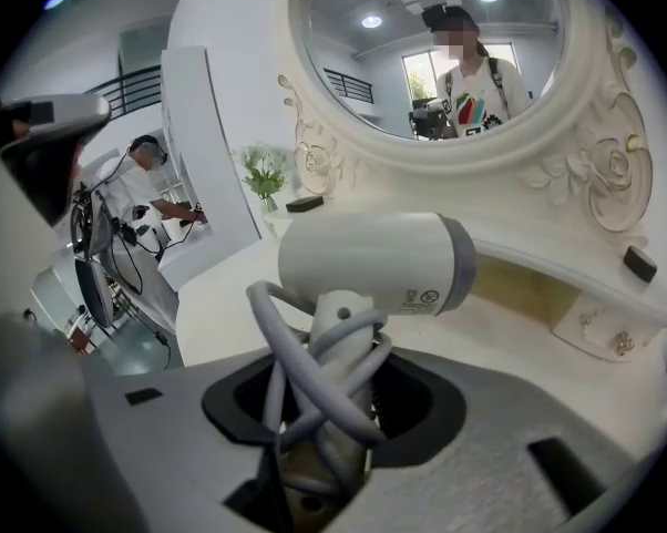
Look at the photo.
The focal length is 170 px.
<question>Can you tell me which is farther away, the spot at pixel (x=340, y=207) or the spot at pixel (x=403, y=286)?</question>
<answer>The spot at pixel (x=340, y=207).</answer>
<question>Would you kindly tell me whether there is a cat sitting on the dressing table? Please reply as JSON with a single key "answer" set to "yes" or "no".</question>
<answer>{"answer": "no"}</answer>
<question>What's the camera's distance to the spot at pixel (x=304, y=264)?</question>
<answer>Around 3.8 inches.</answer>
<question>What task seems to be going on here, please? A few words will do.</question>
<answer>Handling a corded device at a dressing table</answer>
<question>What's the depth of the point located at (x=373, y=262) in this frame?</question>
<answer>Around 3.6 inches.</answer>
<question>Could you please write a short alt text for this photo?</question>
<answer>A wrist or gripper camera view of a pale cylindrical device with a grey cord wrapped around its handle, in front of an ornate white dressing table with a mirror.</answer>
